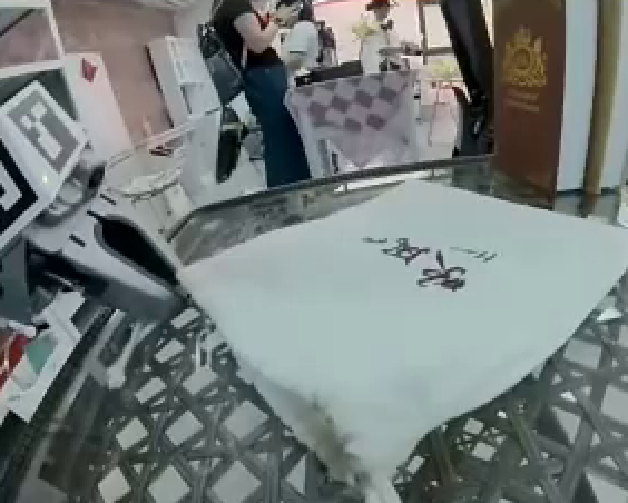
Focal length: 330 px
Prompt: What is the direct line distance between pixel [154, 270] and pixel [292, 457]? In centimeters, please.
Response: 20.3 centimeters

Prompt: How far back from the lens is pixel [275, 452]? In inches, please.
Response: 6.2 inches

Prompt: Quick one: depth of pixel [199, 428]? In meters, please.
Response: 0.187 meters

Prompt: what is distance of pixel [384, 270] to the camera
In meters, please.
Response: 0.231 meters

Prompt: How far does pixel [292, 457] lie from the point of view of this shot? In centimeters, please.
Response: 15.3 centimeters

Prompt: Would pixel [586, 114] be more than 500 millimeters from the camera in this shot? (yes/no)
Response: No

